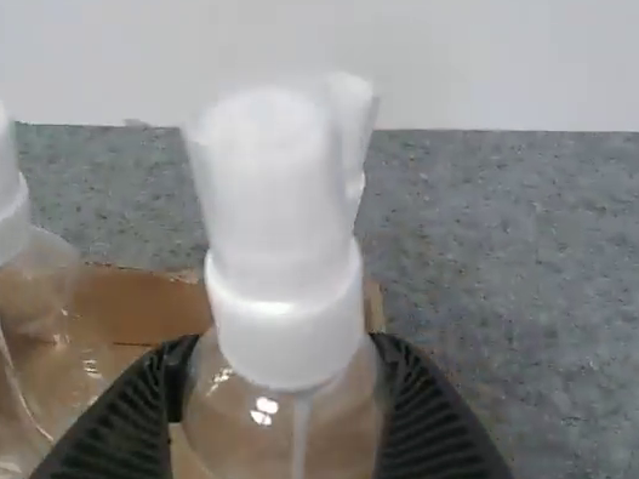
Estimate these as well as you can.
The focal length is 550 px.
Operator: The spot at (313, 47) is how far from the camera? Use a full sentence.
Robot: The spot at (313, 47) appears at a camera distance of 328 mm.
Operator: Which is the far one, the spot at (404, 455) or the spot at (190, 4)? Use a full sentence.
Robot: In terms of distance to the camera, between the spot at (404, 455) and the spot at (190, 4) the larger belongs to the spot at (190, 4).
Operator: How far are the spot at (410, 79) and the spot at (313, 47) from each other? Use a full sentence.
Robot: The straight-line distance between the spot at (410, 79) and the spot at (313, 47) is 67 mm.
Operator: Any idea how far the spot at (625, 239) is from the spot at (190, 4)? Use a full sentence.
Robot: distance from the spot at (625, 239) to the spot at (190, 4) is roughly 282 mm
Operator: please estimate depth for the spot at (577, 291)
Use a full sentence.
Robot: The spot at (577, 291) has a depth from the camera of 298 mm.
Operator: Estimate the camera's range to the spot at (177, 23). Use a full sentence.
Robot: The camera's distance to the spot at (177, 23) comes out to 308 mm.
